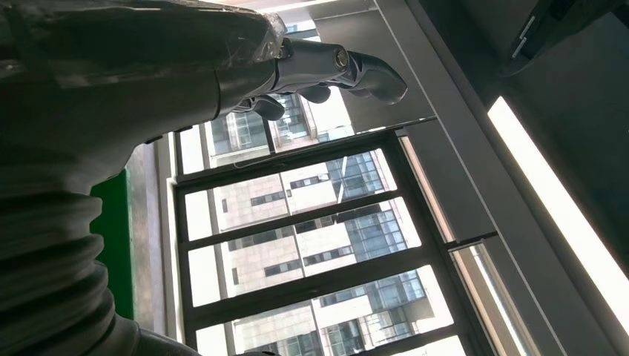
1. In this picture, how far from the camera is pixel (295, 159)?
Looks like 2917 millimetres.
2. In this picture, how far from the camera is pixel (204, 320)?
Looks like 2369 millimetres.
